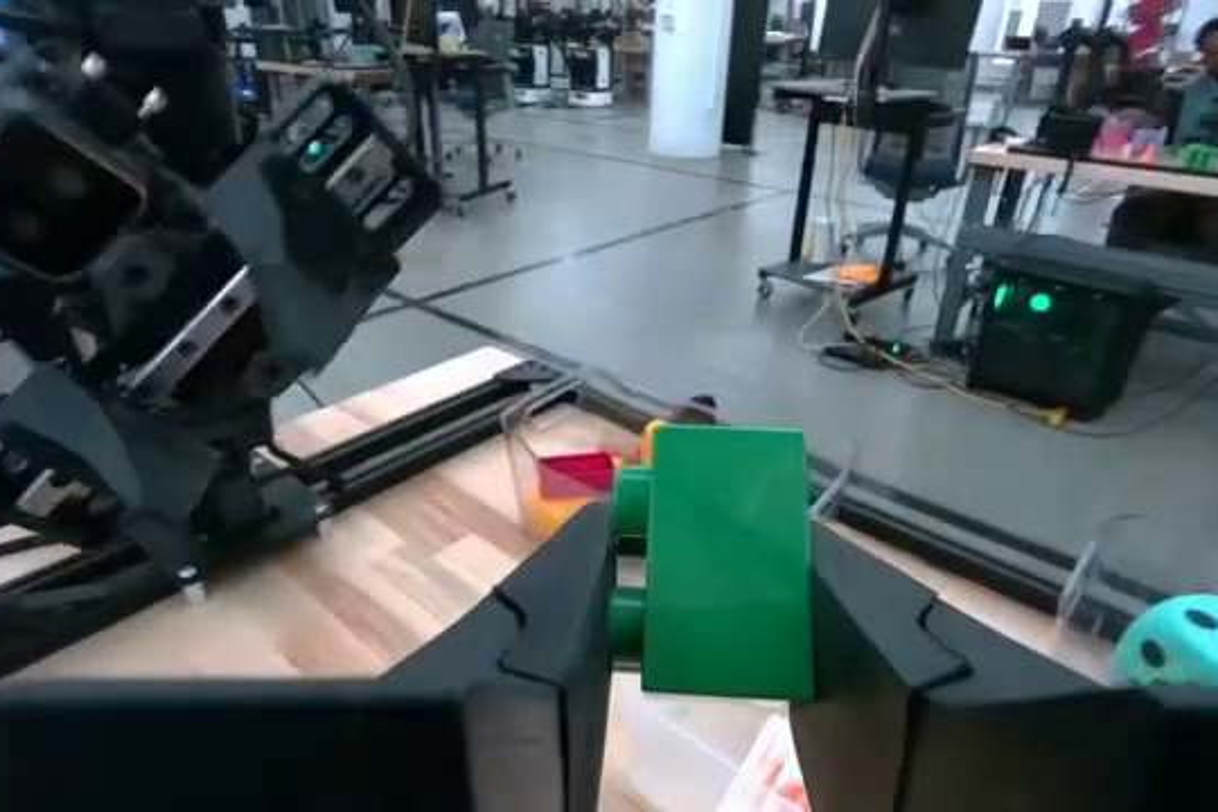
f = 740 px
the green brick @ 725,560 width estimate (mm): 19
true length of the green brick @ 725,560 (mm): 32
